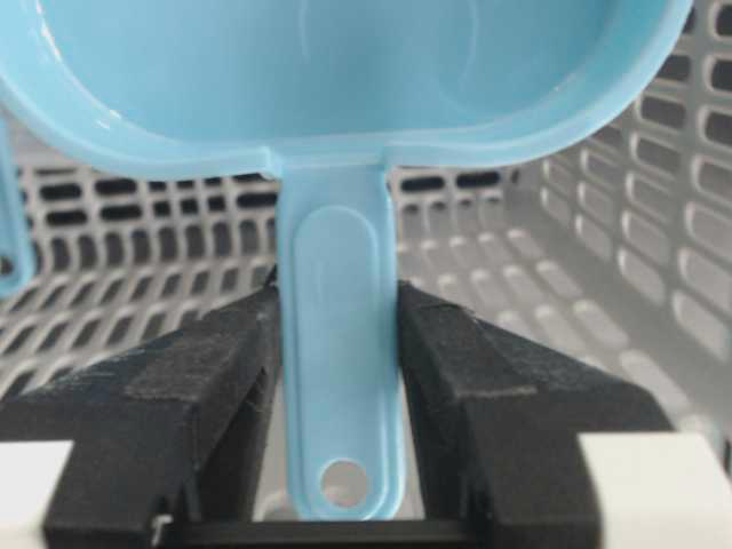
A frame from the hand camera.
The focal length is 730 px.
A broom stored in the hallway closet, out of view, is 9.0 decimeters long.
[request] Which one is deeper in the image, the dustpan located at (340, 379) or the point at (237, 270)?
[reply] Probably the point at (237, 270).
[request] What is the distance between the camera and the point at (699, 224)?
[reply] It's about 24.3 centimetres away.
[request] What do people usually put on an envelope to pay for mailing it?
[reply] A postage stamp
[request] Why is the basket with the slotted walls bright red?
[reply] It isn't red; it's grey.
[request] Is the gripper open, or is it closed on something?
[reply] The gripper is closed on the handle of a light blue plastic object.
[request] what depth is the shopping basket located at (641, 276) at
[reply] The camera is 27.9 centimetres from the shopping basket located at (641, 276).
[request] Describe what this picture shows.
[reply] Dark gripper fingers hold the handle of a light blue plastic object that looks like a dustpan, with a grey slotted plastic basket behind it.
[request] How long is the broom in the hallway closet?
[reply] 9.0 decimeters
